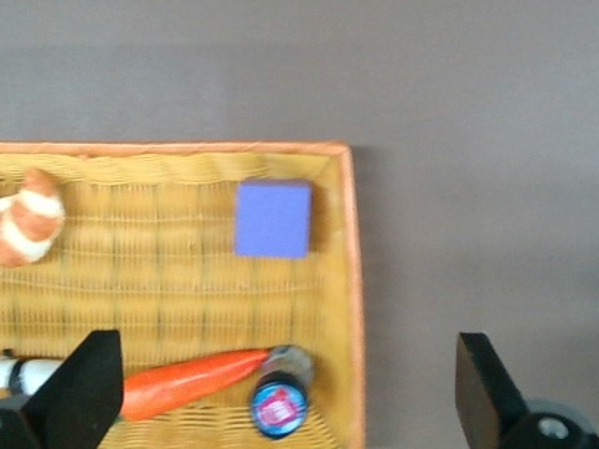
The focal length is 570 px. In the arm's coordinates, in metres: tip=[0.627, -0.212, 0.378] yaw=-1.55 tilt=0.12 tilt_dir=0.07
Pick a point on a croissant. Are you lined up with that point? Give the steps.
Croissant: at (12, 232)
Going straight down, the gripper lands at: (317, 231)
Gap right in the image: about -0.267 m
Gap up in the image: about 0.007 m
Image right, in the arm's axes = (cos(yaw), sin(yaw)) = (cos(-1.55), sin(-1.55)) = (0.021, -1.000)
Image up, in the arm's axes = (-sin(yaw), cos(yaw)) = (1.000, 0.021)
Move = gap right * image right + gap up * image up = -0.267 * (0.021, -1.000) + 0.007 * (1.000, 0.021) = (0.001, 0.267) m
New position = tip + move = (0.627, -0.212) + (0.001, 0.267) = (0.628, 0.055) m
Length of the move = sqrt(0.001^2 + 0.267^2) = 0.267 m
Lined up (within 0.02 m)? 0.267 >= 0.02, so no
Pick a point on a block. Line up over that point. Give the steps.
Block: at (272, 207)
Going straight down, the gripper lands at: (317, 231)
Gap right in the image: about -0.036 m
Gap up in the image: about 0.025 m
Image right, in the arm's axes = (cos(yaw), sin(yaw)) = (cos(-1.55), sin(-1.55)) = (0.021, -1.000)
Image up, in the arm's axes = (-sin(yaw), cos(yaw)) = (1.000, 0.021)
Move = gap right * image right + gap up * image up = -0.036 * (0.021, -1.000) + 0.025 * (1.000, 0.021) = (0.024, 0.037) m
New position = tip + move = (0.627, -0.212) + (0.024, 0.037) = (0.651, -0.175) m
Length of the move = sqrt(0.024^2 + 0.037^2) = 0.044 m
Lined up before the move (within 0.02 m)? 0.044 >= 0.02, so no
